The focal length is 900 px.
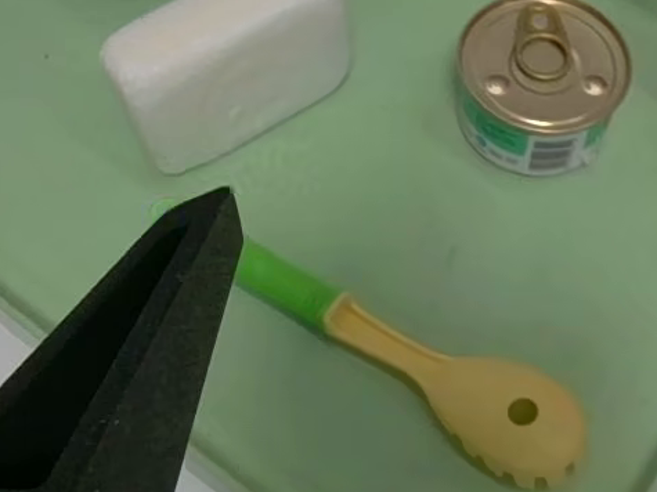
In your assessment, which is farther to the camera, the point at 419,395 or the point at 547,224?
the point at 547,224

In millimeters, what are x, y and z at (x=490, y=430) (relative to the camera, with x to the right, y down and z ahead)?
(53, 60, 285)

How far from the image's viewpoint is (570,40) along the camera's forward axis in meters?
0.333

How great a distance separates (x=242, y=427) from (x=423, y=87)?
154mm

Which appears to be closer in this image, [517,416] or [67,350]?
[67,350]

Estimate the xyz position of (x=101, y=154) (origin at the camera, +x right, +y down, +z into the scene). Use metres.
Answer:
(-0.084, -0.035, 0.367)

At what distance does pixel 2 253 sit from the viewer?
351mm

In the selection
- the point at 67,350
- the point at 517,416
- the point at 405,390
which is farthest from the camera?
the point at 405,390

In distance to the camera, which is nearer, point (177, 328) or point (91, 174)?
point (177, 328)

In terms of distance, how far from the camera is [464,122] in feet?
1.142

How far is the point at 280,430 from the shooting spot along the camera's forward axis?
31.1 centimetres

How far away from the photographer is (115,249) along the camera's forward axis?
0.347 m

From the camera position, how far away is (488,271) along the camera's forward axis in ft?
1.083

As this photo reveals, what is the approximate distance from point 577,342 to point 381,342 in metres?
0.071

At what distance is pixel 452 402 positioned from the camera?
0.295 meters

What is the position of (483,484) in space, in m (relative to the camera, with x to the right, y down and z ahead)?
(0.052, 0.080, 0.295)

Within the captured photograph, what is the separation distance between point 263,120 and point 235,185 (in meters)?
0.027

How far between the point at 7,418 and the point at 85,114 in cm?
30.4

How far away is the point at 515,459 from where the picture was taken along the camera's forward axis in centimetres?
28.1

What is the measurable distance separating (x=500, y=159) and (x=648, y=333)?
88mm

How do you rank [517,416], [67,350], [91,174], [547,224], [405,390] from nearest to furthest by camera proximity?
1. [67,350]
2. [517,416]
3. [405,390]
4. [547,224]
5. [91,174]

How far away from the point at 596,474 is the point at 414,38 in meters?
0.196

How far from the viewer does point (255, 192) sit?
1.161ft
